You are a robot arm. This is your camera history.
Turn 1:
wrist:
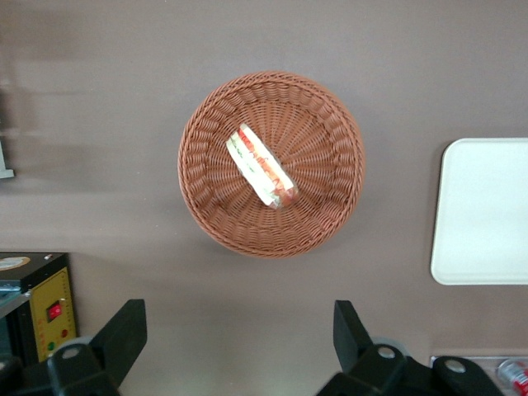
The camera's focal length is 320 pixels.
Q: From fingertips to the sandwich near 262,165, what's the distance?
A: Close to 315 mm.
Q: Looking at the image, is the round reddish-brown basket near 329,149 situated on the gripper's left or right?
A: right
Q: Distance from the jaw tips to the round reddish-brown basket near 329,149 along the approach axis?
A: That'd be 390 mm.
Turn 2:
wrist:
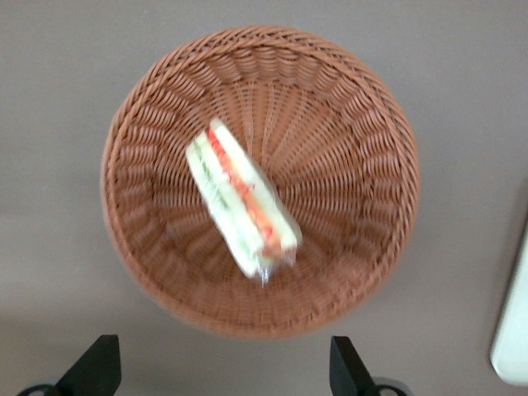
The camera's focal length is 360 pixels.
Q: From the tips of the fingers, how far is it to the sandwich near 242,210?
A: Looks like 138 mm.
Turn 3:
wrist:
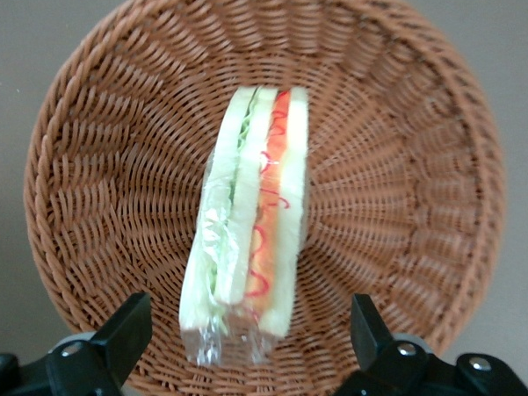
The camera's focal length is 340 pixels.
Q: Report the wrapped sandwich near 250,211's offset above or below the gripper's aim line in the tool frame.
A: About 41 mm up.
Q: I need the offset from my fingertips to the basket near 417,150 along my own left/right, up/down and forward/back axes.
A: You'd move 110 mm to the right, 66 mm up and 87 mm forward.
